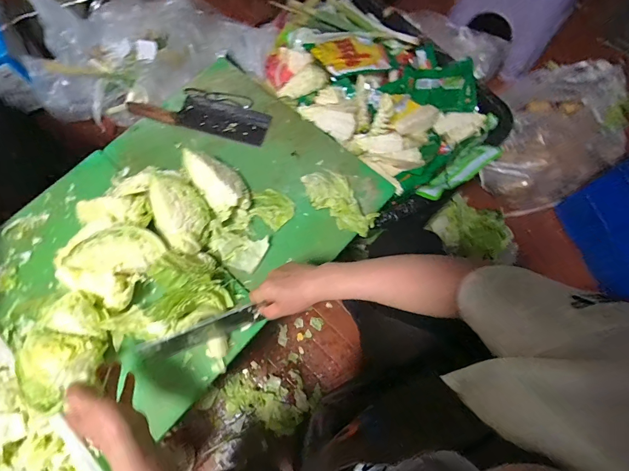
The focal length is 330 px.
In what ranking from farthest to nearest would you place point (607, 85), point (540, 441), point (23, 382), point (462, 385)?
point (607, 85), point (23, 382), point (462, 385), point (540, 441)

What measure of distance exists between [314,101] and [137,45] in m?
0.632

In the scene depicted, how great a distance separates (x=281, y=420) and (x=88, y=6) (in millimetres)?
1445

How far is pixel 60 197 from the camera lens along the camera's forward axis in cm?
71.3

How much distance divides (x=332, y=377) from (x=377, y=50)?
83.2 cm

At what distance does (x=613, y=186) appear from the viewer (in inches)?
31.45

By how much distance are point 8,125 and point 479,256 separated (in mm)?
1486

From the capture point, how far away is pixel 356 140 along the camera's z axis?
2.574 ft

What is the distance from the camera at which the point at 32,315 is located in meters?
0.611

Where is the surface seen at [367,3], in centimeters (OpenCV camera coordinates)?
(14.9, -65.0, 92.5)

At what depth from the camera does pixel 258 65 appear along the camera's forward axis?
798 mm

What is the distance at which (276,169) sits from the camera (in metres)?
0.727

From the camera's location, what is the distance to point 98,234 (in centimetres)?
57.1

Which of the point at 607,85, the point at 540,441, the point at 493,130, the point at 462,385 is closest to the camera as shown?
the point at 540,441

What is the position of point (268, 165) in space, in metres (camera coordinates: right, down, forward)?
(-0.102, -0.156, 0.732)

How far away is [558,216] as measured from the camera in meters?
1.014

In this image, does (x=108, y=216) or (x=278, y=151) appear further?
(x=278, y=151)

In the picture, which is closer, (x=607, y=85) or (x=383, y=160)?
(x=383, y=160)

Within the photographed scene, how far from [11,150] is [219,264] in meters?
0.973

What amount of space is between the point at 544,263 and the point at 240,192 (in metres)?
0.935

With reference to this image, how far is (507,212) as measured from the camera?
1050 millimetres

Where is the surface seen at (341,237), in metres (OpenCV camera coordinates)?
(0.056, 0.004, 0.680)

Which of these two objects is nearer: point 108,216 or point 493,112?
point 108,216
